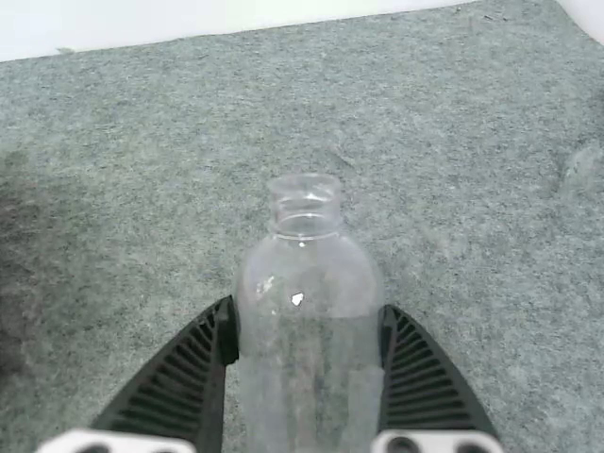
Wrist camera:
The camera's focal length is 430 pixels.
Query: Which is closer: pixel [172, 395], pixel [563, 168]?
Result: Pixel [172, 395]
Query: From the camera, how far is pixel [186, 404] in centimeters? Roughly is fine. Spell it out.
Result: Nine centimetres
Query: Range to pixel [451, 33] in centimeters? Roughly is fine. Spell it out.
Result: Thirty-five centimetres
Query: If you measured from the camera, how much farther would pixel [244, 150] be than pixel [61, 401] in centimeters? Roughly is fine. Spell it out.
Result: Nine centimetres
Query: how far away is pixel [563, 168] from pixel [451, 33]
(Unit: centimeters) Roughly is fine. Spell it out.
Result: Sixteen centimetres
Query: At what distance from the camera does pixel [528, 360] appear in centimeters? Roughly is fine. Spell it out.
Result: Twenty centimetres
